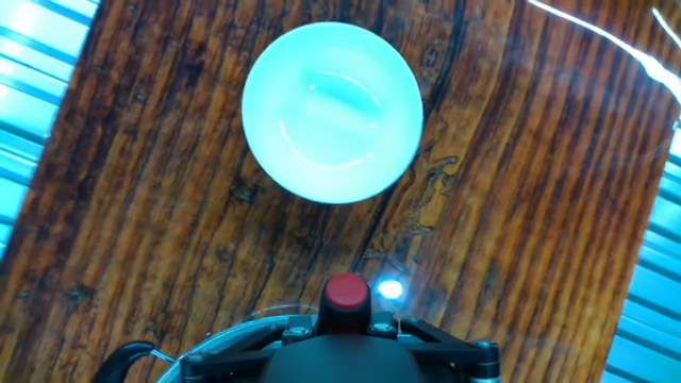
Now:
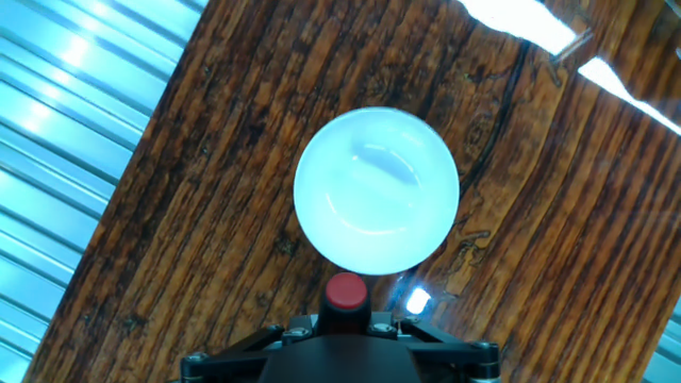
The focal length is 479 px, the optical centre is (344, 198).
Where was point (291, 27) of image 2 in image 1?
out of view
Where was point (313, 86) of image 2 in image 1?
[252, 17]
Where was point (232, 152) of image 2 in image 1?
[170, 96]
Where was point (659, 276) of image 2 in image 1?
[631, 185]
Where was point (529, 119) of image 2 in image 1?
[483, 37]
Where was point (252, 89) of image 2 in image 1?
[185, 26]
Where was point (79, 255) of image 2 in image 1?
[8, 226]
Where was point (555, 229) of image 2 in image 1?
[523, 147]
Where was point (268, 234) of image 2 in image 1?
[222, 182]
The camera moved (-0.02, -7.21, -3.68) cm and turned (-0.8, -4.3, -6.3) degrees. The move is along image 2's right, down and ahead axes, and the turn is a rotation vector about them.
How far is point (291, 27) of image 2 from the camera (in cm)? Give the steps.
Same point in image 1: out of view, so can't triangulate
Depth by eye ≈ 51.4 cm
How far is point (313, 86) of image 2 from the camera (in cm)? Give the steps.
Same point in image 1: (252, 17)
Lens distortion: small
Without the rotation = (252, 17) rotated by (0.8, 4.3, 6.3) degrees = (309, 4)
Disparity in y = 4 − 86 = -82 px
Pixels from centre = 4 − 198 = -194 px
Depth = (focal length × move down − pixels from centre × move ahead) ÷ disparity = (479 × (-7.21) − (-194) × (-3.68)) ÷ (-82) = (-3453.59 − 713.92) ÷ (-82) = -4167.51 ÷ (-82) = 50.8 cm
